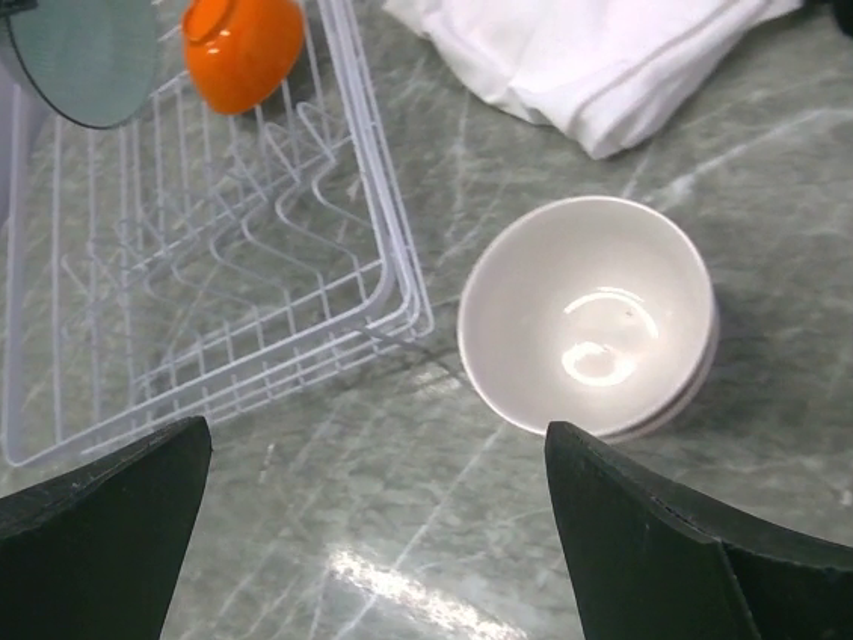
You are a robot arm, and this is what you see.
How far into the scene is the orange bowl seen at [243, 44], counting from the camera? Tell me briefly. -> Depth: 46.8 centimetres.
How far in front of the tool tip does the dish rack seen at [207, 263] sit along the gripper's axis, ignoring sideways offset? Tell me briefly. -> Roughly 31.6 centimetres ahead of the tips.
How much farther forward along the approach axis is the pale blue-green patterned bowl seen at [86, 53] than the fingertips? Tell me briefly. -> 28.3 centimetres more.
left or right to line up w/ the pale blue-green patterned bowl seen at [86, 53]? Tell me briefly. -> Looks like left.
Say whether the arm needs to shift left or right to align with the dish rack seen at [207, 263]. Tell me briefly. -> Left for the dish rack seen at [207, 263].
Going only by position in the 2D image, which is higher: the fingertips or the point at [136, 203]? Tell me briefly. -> In the 2D image, the point at [136, 203] appears higher than the fingertips.
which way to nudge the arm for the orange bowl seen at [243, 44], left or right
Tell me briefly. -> Left.
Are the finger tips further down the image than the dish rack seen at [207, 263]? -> Yes.
